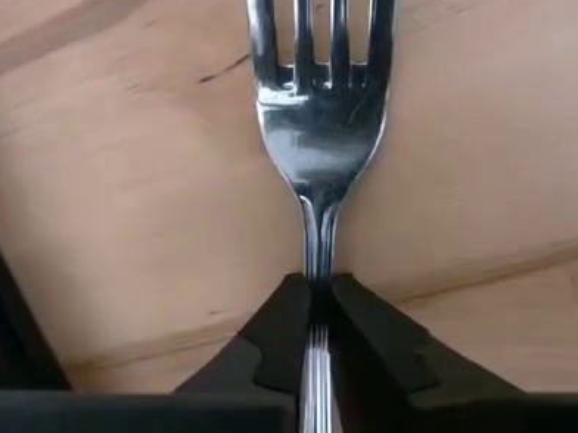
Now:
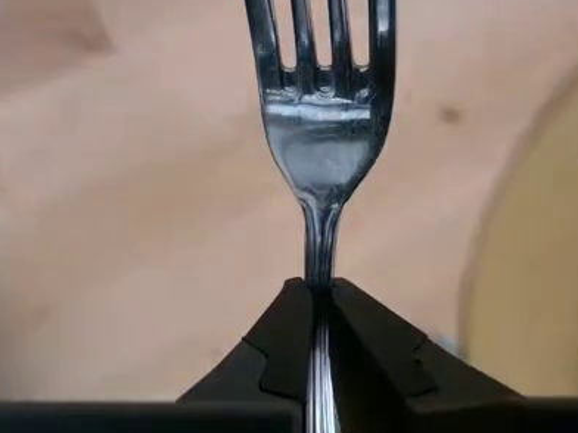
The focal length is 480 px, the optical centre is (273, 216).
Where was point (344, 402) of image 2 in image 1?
on the gripper
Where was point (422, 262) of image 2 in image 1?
out of view
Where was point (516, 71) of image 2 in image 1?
out of view
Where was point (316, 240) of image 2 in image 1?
moved
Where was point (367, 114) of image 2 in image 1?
moved
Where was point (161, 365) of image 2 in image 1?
out of view
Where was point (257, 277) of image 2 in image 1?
out of view
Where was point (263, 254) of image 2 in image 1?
out of view
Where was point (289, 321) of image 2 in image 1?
on the gripper
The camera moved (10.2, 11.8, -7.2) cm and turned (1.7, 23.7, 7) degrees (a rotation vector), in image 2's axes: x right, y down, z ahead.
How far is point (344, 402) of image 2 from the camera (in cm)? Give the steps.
Same point in image 1: it moves with the camera, so can't triangulate
Depth by eye ≈ 8.2 cm
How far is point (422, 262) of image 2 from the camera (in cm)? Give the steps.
Same point in image 1: out of view, so can't triangulate
Depth by eye ≈ 27.6 cm
